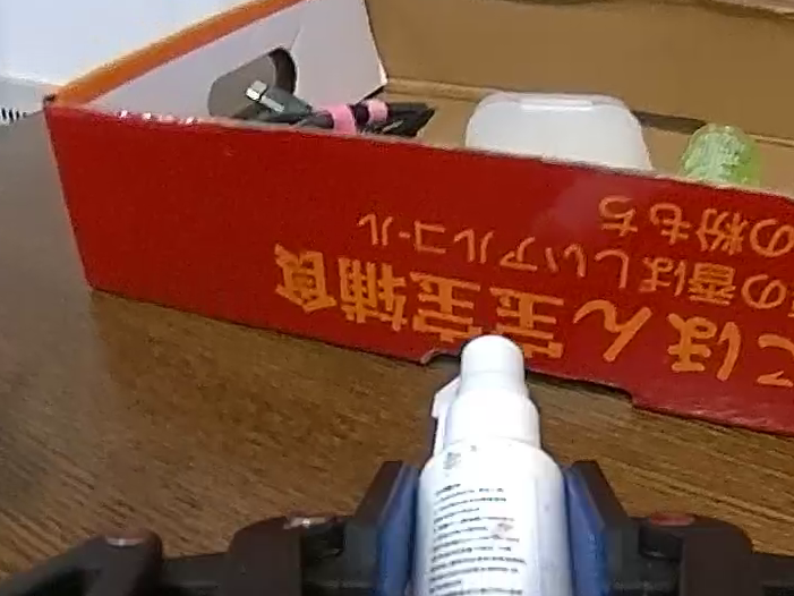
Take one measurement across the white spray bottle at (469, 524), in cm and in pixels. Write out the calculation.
Actual size ~ 2.2 cm
Edges: (417, 524), (566, 524)
Size in the image = 566 - 417 = 149 px
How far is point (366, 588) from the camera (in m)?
0.092
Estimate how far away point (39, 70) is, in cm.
104.2
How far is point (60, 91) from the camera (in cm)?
25.0
